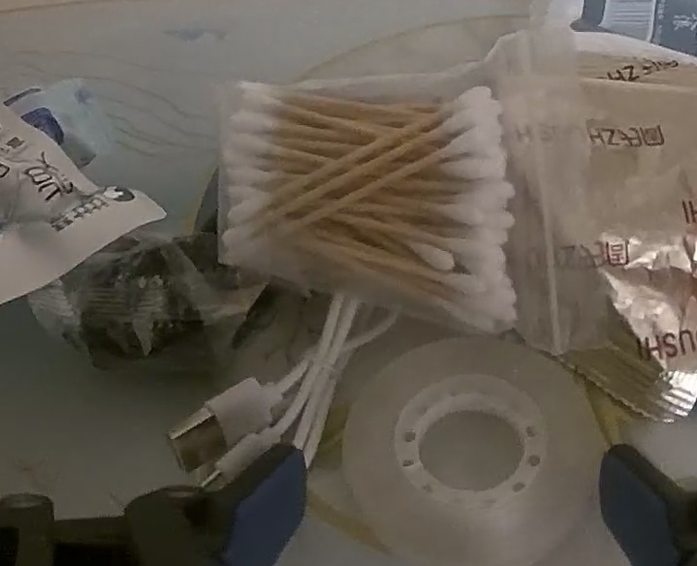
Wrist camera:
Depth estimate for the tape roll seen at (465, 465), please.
17.3 centimetres.
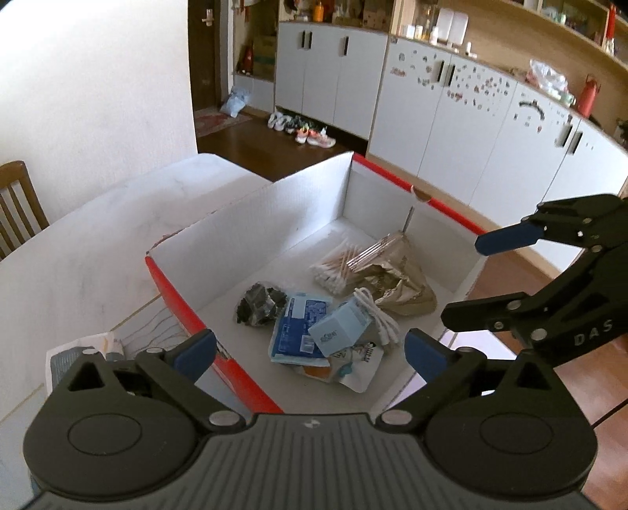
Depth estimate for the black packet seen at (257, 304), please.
27.1 centimetres.
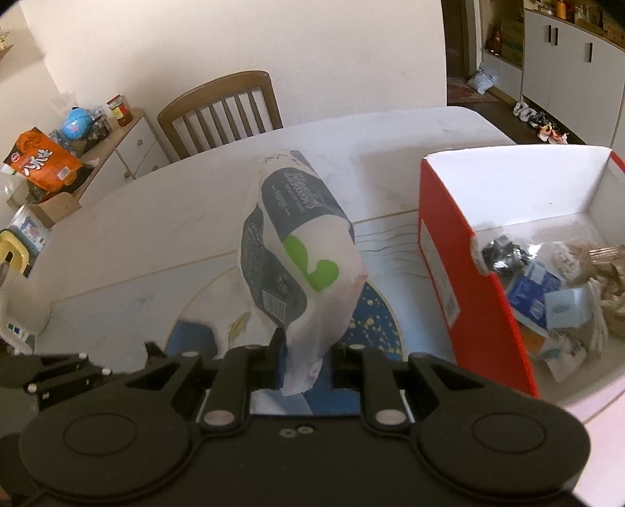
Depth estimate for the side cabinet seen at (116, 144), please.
75.2 centimetres.
